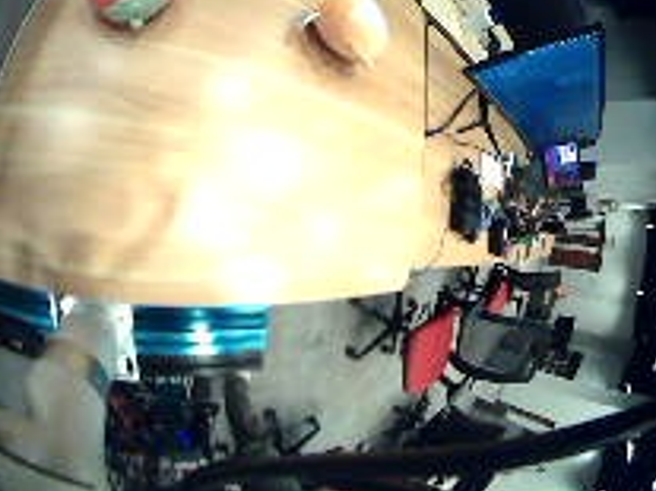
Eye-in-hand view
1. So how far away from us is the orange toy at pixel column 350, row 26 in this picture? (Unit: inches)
9.1 in
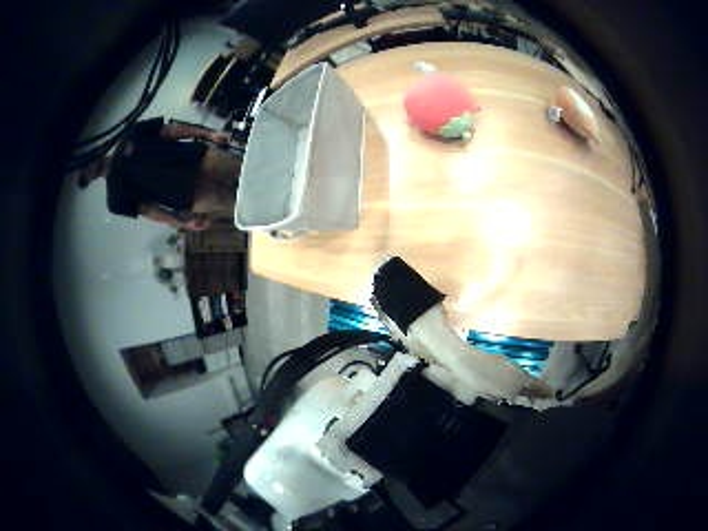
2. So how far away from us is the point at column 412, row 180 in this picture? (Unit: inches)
11.1 in
